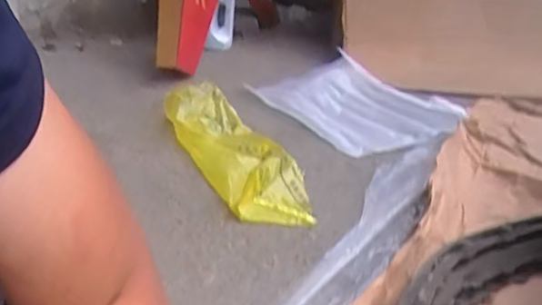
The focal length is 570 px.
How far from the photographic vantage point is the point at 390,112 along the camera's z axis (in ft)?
3.412

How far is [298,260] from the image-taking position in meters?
0.849

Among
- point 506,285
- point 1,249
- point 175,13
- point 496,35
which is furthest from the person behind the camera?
point 175,13

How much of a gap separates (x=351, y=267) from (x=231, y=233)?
206mm

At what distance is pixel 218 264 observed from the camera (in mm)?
852

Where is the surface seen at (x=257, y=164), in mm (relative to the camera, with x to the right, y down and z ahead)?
(-23, 21, 984)

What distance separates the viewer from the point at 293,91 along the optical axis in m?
1.163

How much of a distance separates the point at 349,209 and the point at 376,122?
20.5 centimetres

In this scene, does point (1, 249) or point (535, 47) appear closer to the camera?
point (1, 249)

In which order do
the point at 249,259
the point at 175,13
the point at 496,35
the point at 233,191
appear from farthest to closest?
the point at 175,13 → the point at 233,191 → the point at 249,259 → the point at 496,35

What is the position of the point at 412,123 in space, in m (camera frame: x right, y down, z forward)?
(0.244, -0.049, 0.992)

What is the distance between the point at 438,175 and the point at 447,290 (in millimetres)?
206

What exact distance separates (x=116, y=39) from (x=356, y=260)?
113.2cm

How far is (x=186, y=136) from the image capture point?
112.2 centimetres

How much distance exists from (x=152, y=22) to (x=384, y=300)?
5.394 feet

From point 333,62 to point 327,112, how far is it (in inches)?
6.78

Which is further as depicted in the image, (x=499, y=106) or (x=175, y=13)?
(x=175, y=13)

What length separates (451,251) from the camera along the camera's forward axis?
0.750 meters

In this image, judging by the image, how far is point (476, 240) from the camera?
786 millimetres

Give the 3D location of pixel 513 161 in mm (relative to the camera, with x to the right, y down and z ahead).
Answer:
(376, 13, 892)

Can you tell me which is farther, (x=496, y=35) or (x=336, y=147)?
(x=336, y=147)

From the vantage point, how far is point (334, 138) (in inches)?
44.30

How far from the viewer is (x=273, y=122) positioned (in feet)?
3.851
